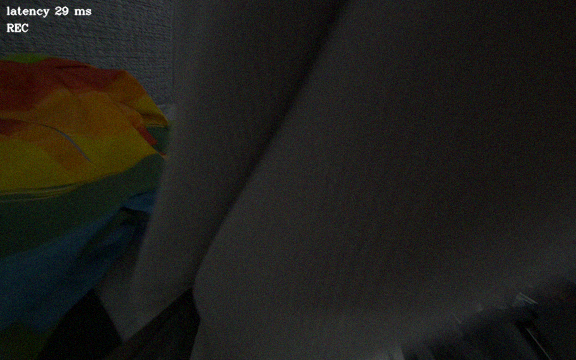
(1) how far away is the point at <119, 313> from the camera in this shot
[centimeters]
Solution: The point at <119, 313> has a depth from the camera of 21.8cm.
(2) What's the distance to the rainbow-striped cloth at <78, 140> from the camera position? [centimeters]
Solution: The rainbow-striped cloth at <78, 140> appears at a camera distance of 22.0cm.
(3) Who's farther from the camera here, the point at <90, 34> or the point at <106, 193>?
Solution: Given the point at <90, 34> and the point at <106, 193>, the farther one from the lens is the point at <90, 34>.
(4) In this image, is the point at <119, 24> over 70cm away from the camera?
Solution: No
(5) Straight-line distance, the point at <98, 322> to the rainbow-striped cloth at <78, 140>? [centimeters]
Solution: The distance separating the point at <98, 322> and the rainbow-striped cloth at <78, 140> is roughly 18.1cm.
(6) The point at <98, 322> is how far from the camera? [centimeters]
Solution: The z-distance from the camera to the point at <98, 322> is 20.4cm.
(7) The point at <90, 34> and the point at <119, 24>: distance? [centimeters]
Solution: In the real scene, the point at <90, 34> and the point at <119, 24> are separated by 5.8cm, point to point.
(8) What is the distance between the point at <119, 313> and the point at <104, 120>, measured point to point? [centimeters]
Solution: The point at <119, 313> and the point at <104, 120> are 21.4cm apart.
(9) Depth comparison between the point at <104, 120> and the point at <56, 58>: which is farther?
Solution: In terms of distance to the camera, between the point at <104, 120> and the point at <56, 58> the larger belongs to the point at <56, 58>.
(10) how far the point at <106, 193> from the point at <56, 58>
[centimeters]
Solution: The distance of the point at <106, 193> from the point at <56, 58> is about 26.3cm.
